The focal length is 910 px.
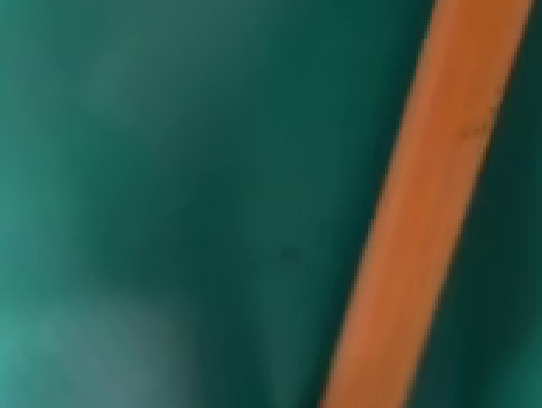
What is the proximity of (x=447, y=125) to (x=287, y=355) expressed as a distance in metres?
0.031

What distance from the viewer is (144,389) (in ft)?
0.326

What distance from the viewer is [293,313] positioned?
9.4 centimetres

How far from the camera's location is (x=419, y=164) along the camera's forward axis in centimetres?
8.1

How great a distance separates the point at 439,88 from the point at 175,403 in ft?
0.147

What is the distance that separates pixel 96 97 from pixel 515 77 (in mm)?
40

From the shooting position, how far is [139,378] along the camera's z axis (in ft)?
0.325

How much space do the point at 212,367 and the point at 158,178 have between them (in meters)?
0.021

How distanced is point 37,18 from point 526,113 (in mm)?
47

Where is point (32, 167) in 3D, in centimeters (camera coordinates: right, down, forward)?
(-2.3, -0.4, 9.3)

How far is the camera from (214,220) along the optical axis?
0.302ft

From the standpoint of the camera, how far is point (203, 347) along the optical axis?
96 millimetres

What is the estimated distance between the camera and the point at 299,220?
3.56 inches

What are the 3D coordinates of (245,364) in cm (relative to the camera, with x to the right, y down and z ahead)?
(-0.2, 1.7, 9.6)

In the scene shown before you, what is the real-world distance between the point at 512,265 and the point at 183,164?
33mm

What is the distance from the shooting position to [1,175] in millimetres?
94

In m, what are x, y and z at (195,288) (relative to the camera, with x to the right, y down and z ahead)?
(-0.007, 0.009, 0.095)

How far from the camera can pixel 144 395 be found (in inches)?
3.92
